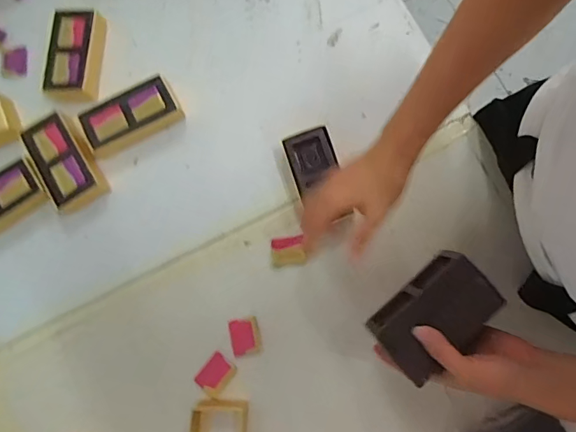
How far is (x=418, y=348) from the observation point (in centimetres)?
36.8

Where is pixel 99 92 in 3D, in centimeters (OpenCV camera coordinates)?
(-23.5, -15.7, 55.1)

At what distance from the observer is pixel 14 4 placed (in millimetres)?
596

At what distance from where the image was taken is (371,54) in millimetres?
537

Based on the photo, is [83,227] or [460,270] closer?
[460,270]

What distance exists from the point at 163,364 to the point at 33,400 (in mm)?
147

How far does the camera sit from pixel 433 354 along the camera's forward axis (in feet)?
1.188

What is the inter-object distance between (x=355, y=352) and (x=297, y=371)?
0.071m

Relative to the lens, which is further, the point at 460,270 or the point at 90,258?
the point at 90,258

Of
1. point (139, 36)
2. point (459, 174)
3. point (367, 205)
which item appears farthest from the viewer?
point (139, 36)

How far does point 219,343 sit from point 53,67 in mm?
395

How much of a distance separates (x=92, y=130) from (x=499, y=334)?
0.496 m

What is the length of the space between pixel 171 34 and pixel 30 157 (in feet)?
0.751

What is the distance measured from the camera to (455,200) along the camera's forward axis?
512 millimetres

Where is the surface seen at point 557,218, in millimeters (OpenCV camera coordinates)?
(231, 2, 348)

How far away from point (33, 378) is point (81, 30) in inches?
16.66

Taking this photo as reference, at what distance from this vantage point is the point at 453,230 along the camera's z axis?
0.509m

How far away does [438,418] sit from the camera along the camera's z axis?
1.540 ft

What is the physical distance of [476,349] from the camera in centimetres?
36.5

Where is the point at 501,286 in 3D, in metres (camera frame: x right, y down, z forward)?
(0.253, 0.083, 0.491)

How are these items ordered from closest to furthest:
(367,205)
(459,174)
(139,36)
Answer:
(367,205) → (459,174) → (139,36)

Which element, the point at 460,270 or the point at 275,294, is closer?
the point at 460,270

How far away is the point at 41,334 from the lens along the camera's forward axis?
53.8 centimetres
